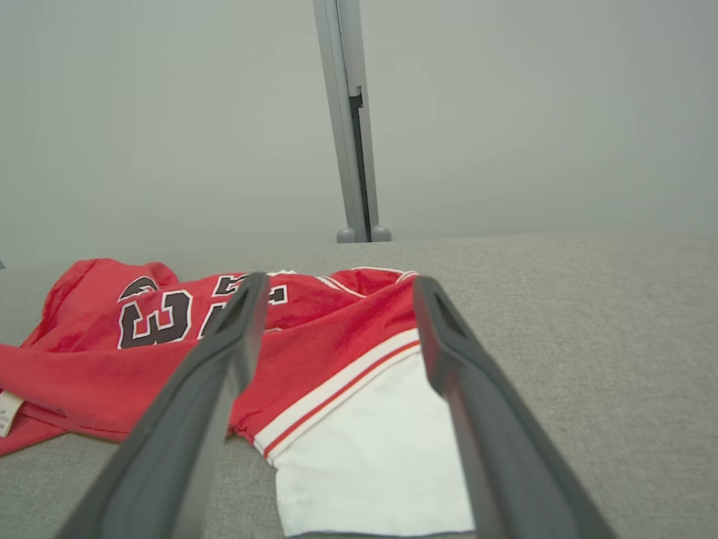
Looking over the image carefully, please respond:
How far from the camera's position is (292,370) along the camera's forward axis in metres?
0.229

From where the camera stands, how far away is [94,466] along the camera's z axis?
218 mm

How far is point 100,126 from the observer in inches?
27.05

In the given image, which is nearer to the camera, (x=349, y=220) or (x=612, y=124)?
(x=612, y=124)

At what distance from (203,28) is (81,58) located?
0.255m

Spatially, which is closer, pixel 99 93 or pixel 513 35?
pixel 513 35

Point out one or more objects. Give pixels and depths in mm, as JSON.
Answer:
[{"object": "jersey", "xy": [93, 352], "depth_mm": 247}]

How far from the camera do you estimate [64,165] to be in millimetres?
745

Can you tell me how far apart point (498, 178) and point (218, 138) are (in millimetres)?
520

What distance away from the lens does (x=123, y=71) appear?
62.6cm

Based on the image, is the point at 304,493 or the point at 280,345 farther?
the point at 280,345

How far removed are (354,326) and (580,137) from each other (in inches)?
22.04

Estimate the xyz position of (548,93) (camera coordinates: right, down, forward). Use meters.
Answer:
(0.295, -0.274, 0.567)

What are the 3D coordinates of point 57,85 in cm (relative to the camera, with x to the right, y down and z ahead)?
(-58.1, -35.5, 65.2)

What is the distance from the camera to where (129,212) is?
78.7 centimetres

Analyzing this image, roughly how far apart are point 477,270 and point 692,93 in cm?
50.3

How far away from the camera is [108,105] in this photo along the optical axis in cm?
66.2

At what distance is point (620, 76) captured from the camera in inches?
21.27
